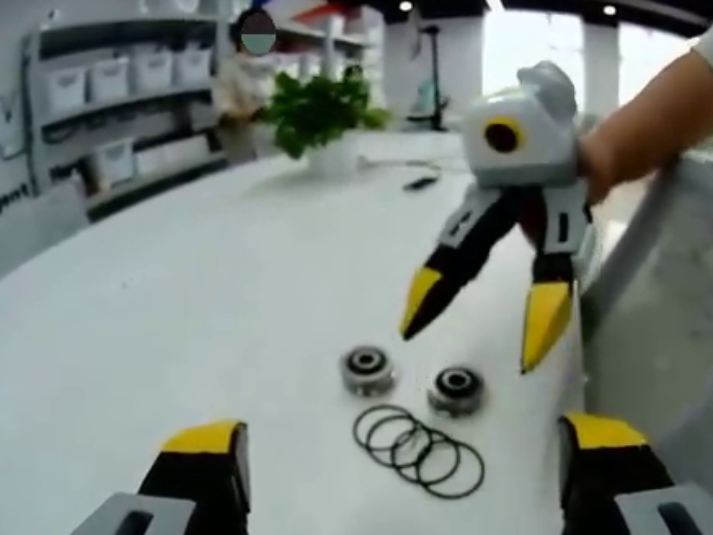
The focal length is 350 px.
Q: Of the point at x=677, y=245 and the point at x=170, y=159, which is a longer way from the camera? Format: JSON
A: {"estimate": "point at x=170, y=159"}
Q: Determine whether the point at x=553, y=70 or the point at x=194, y=203 is closer to the camera. Format: JSON
A: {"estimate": "point at x=553, y=70"}
Q: How far away does the point at x=684, y=325 sit from the point where this was shot, in centimetres? A rough figure will do. Format: JSON
A: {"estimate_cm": 18}
Q: Depth of the point at x=416, y=462 from the viewer, in centimetres? A rough figure will do. Format: JSON
A: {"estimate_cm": 19}
